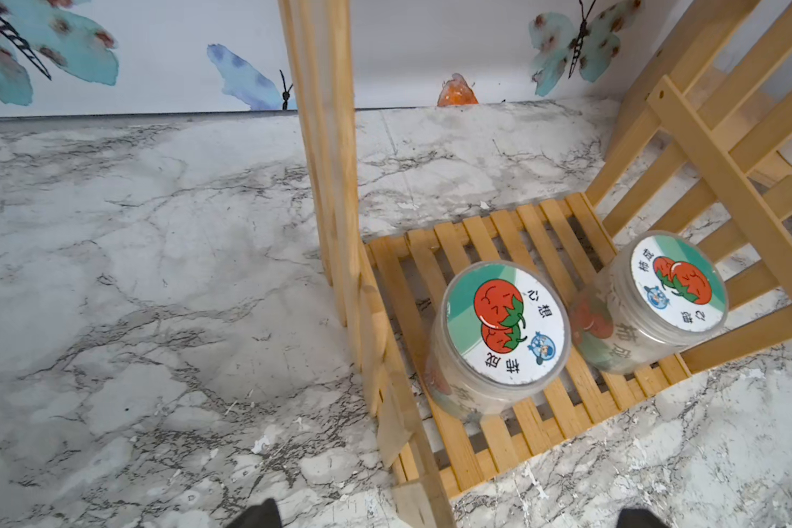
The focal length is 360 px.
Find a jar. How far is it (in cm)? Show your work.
Pixel: (651, 307)
Endpoints: (619, 253), (668, 354)
Size in pixels = sqrt((668 - 619)^2 + (354 - 253)^2) = 112 px
Physical size ≈ 7.8 cm
Distance from the camera = focal length * physical size / size in pixels = 360 * 7.8 / 112 = 25.1 cm
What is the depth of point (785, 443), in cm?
35.8
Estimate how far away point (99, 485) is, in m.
0.233
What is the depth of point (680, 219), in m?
0.307
